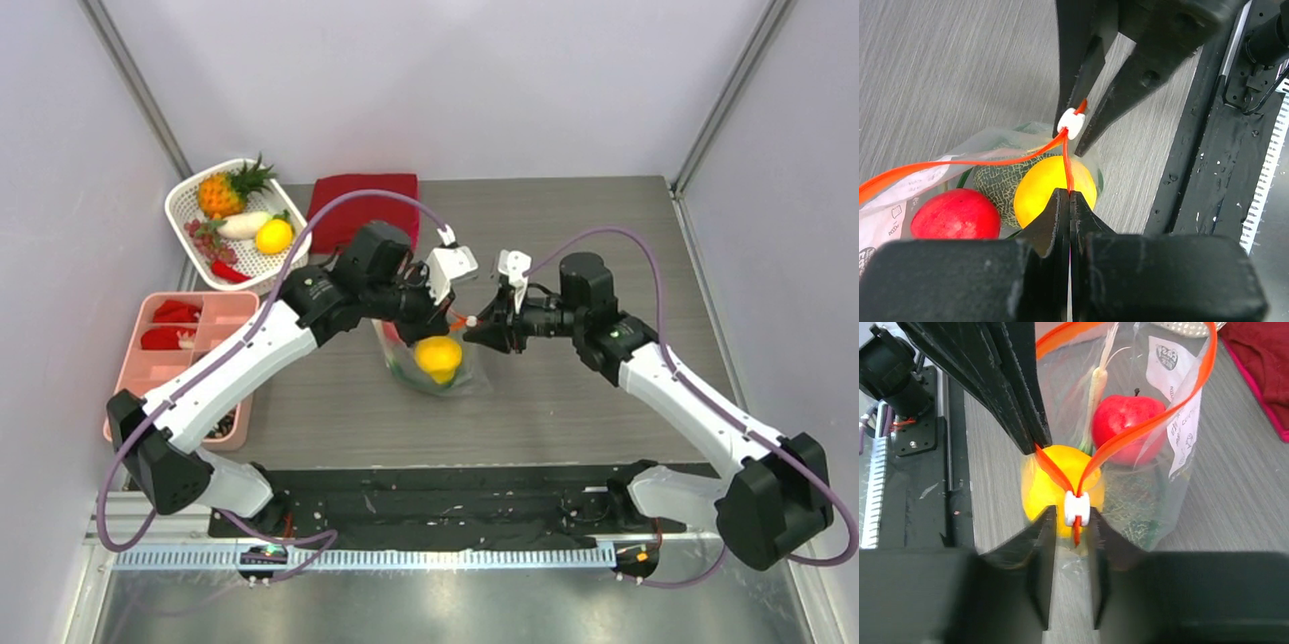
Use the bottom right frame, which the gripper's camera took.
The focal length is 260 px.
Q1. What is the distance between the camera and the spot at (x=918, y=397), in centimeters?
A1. 44.8 centimeters.

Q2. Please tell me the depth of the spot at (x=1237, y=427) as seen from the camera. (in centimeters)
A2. 39.6 centimeters.

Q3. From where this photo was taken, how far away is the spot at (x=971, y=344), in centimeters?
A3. 8.8 centimeters.

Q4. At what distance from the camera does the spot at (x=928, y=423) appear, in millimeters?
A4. 459 millimeters.

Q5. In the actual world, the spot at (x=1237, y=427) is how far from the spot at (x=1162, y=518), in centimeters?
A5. 19.0 centimeters.

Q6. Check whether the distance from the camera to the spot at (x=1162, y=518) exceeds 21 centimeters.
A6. Yes.

